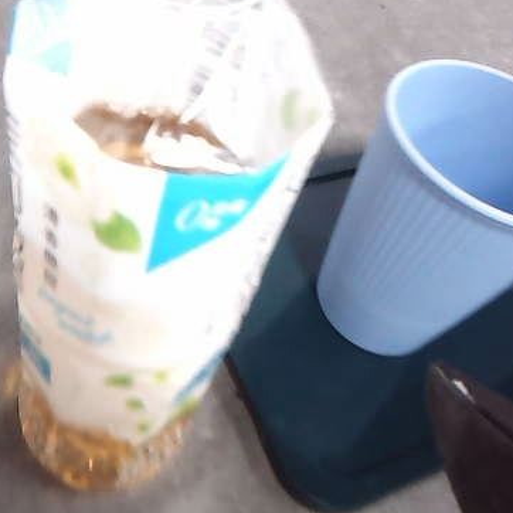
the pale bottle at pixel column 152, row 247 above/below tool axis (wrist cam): Up by 2.7 centimeters
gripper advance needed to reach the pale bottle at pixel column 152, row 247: 0.5 centimeters
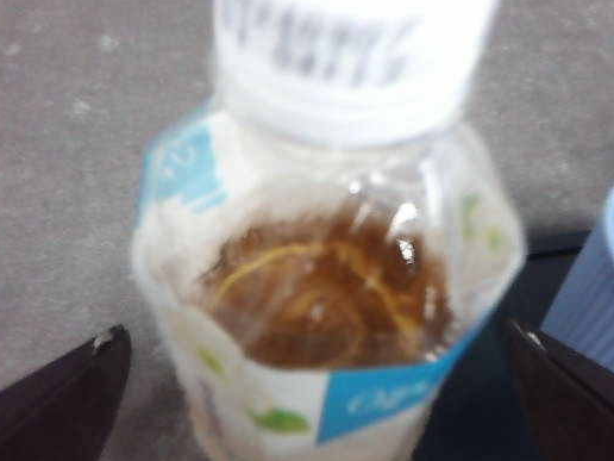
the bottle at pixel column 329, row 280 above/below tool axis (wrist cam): Up by 0.3 centimeters
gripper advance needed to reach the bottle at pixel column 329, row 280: 2.2 centimeters
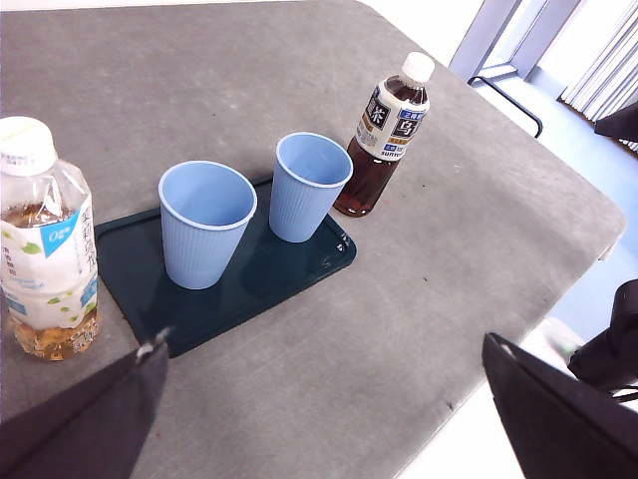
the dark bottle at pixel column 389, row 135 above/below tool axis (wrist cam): Up by 0.4 centimeters
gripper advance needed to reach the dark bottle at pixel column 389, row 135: 40.8 centimeters
